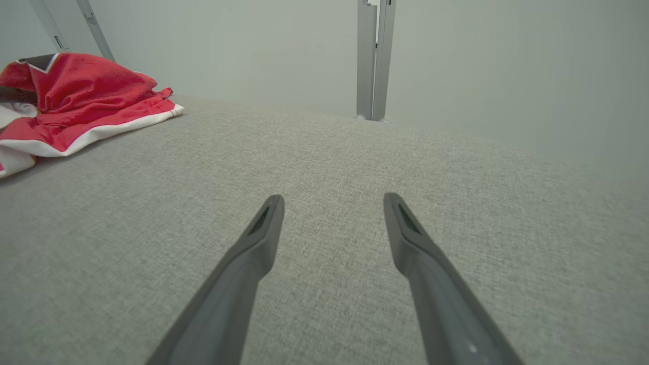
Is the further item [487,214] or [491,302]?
[487,214]

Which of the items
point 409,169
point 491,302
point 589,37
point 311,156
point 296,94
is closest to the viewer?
point 491,302

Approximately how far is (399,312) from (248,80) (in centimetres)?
74.3

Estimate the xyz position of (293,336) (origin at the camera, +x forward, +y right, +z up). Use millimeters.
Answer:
(106, -12, -66)

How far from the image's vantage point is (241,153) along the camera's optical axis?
23.0 cm

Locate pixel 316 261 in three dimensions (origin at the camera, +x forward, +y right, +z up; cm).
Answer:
(13.3, -0.3, -4.3)

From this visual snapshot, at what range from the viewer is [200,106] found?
36.1cm

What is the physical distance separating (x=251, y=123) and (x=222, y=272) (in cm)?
24.6

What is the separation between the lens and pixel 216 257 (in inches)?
5.50

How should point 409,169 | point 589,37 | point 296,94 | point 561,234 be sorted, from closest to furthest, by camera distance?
1. point 561,234
2. point 409,169
3. point 589,37
4. point 296,94

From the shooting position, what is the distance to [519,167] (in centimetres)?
19.9

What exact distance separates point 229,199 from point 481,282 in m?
0.159

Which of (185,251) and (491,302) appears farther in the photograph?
(185,251)

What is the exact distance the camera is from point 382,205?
166mm

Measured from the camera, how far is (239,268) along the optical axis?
7.2 centimetres

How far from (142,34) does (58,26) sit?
0.471 metres

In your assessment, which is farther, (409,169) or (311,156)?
(311,156)

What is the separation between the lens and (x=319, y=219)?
0.516 ft

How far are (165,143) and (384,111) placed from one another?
473 millimetres

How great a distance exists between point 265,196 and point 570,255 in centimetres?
18.3

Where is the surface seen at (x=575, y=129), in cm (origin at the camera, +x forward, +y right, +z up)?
(43.8, 46.4, 9.7)

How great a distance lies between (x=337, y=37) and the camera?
0.542m

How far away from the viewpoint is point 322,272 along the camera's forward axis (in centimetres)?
12.8
